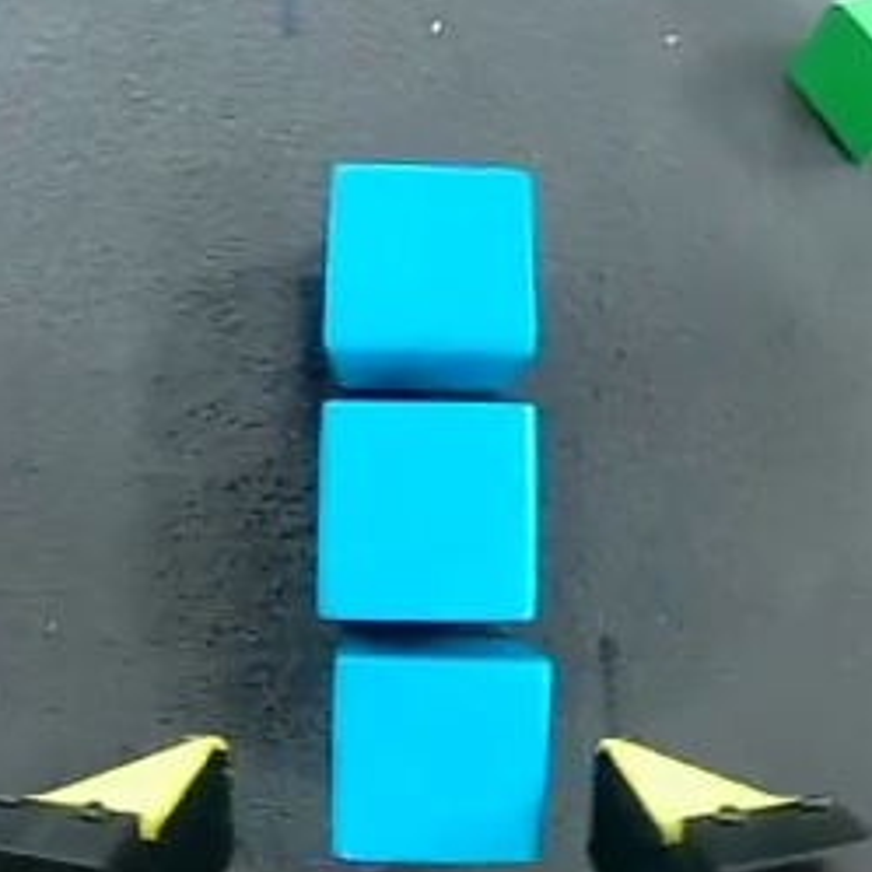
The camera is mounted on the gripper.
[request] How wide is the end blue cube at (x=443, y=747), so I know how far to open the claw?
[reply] 0.030 meters.
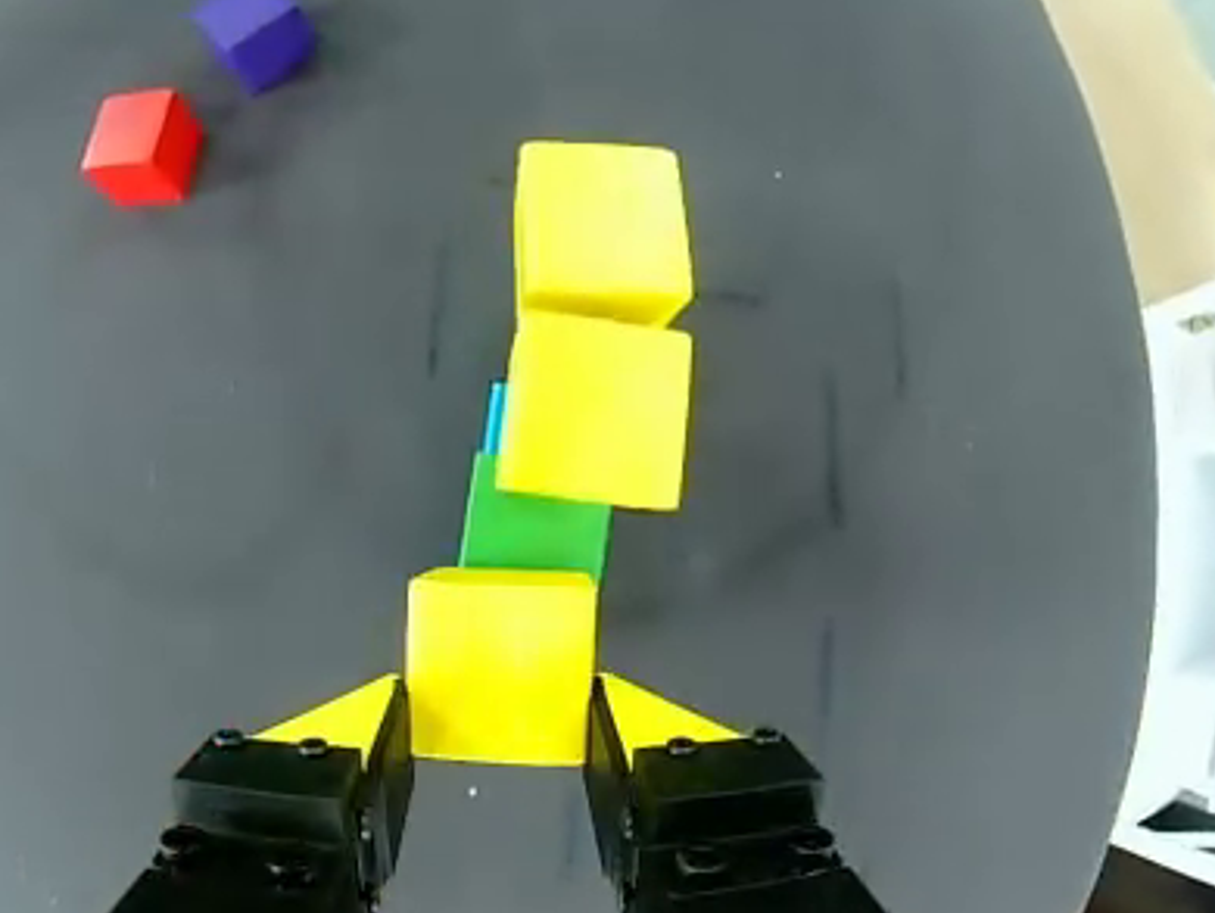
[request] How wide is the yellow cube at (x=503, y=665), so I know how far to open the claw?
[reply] 0.028 meters.
